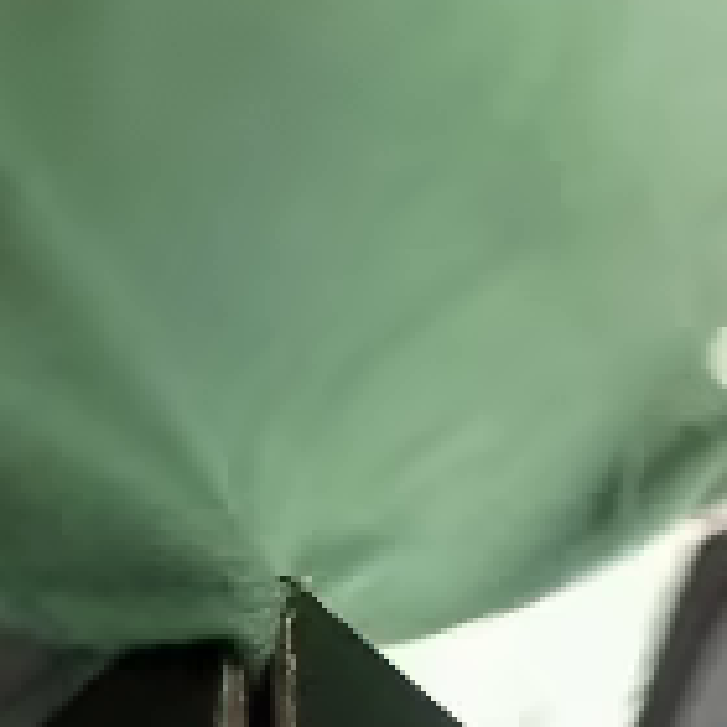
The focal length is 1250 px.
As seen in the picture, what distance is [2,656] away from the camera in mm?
291

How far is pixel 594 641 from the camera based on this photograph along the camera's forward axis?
0.690m

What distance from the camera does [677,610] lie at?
2.645 feet

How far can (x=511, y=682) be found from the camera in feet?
1.994

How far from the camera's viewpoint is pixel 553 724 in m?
0.678

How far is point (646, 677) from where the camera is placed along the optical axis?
2.616 feet

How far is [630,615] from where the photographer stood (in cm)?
73.1
